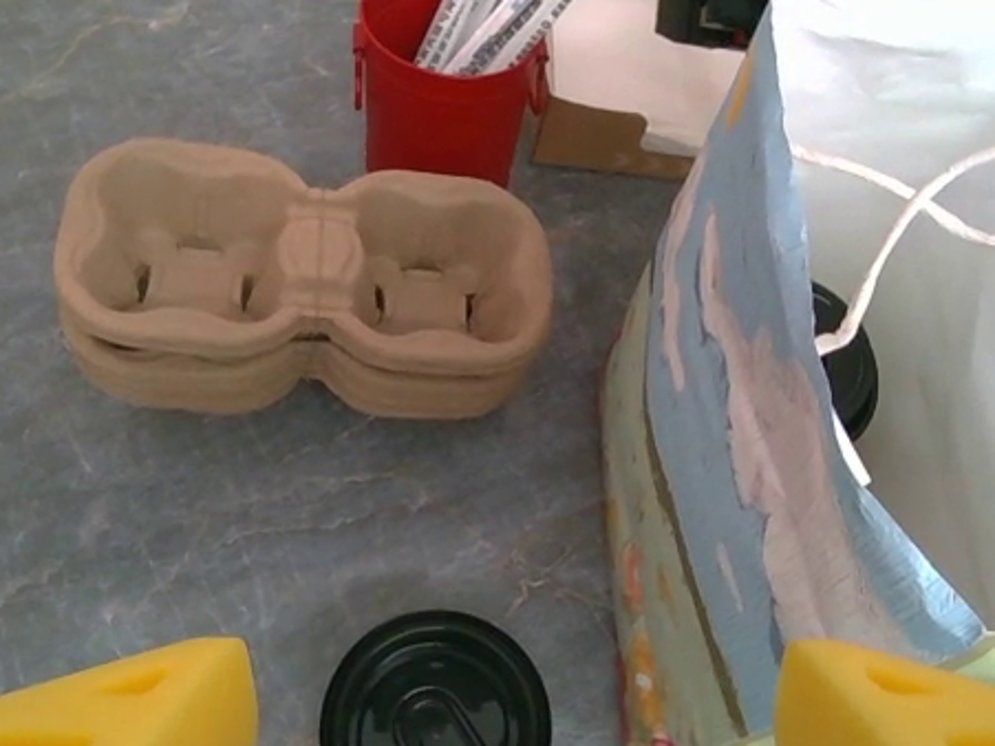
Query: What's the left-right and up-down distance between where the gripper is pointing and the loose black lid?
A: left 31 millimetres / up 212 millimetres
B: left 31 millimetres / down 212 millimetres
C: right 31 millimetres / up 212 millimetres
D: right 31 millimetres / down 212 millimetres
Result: B
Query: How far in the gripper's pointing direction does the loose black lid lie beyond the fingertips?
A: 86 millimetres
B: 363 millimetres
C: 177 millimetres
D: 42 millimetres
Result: C
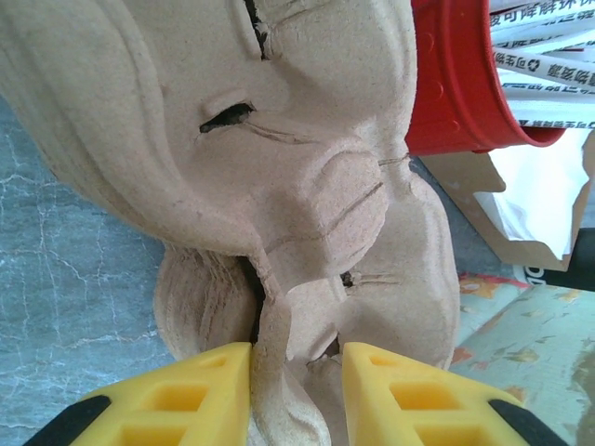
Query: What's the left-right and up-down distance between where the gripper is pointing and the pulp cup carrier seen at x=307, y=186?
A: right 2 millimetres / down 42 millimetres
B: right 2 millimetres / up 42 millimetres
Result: B
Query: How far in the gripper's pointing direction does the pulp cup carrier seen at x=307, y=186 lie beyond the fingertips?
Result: 14 millimetres.
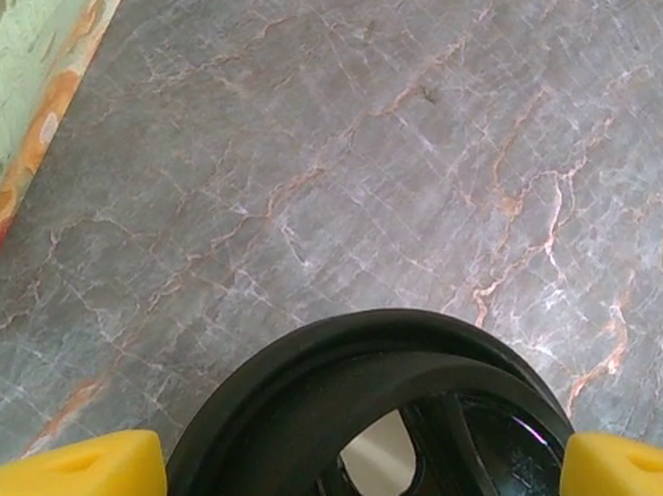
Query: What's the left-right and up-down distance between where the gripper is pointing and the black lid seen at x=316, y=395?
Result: Left 8 millimetres / up 2 millimetres.
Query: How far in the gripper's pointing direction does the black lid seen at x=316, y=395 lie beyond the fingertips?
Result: 12 millimetres.
